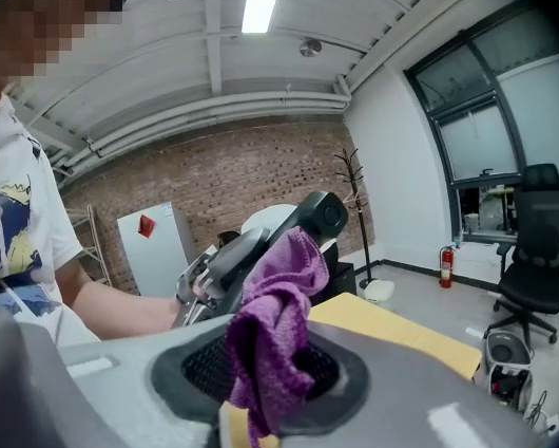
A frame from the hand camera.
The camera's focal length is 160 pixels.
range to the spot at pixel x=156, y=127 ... 1.4 m
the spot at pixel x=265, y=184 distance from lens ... 2.0 m
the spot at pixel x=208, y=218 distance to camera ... 1.7 m
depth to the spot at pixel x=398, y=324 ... 0.4 m
